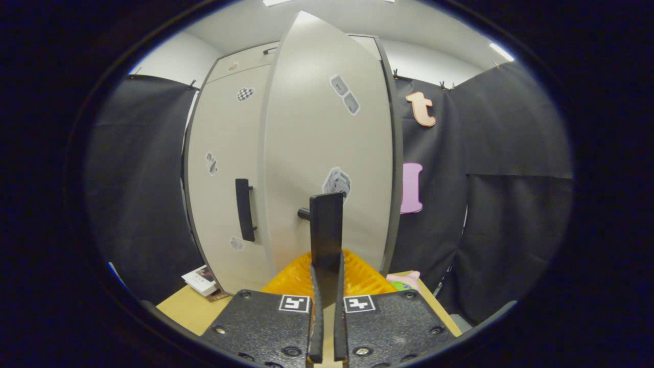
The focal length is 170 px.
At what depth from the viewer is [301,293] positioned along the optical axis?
73 millimetres

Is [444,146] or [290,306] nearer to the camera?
[290,306]

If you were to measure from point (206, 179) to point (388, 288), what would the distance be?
416 mm

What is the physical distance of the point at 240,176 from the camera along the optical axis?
312 mm

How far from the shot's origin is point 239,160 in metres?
0.309

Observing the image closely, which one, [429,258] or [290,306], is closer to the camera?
[290,306]

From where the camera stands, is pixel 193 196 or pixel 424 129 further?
pixel 424 129

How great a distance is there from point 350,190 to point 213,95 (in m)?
0.455

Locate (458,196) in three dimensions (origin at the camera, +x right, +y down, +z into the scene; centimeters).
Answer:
(83.7, 5.9, 80.5)

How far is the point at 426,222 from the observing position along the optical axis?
2.781 feet

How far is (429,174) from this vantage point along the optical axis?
817mm

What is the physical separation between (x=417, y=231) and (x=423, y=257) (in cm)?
25.0

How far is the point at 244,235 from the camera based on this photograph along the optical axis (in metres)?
0.297

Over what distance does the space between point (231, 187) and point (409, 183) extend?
0.821m

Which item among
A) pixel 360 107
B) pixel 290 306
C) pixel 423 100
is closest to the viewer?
pixel 290 306

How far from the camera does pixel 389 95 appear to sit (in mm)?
271

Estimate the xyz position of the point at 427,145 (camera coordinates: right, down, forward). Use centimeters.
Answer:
(58.2, -27.8, 80.4)

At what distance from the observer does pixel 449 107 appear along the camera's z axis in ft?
2.539

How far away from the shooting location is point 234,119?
299mm

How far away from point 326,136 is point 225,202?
27.5cm

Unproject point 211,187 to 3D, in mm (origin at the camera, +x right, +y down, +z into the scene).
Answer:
(-277, -2, 317)

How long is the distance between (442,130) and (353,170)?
928 mm

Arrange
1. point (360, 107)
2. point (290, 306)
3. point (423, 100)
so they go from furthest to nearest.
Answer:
point (423, 100), point (360, 107), point (290, 306)
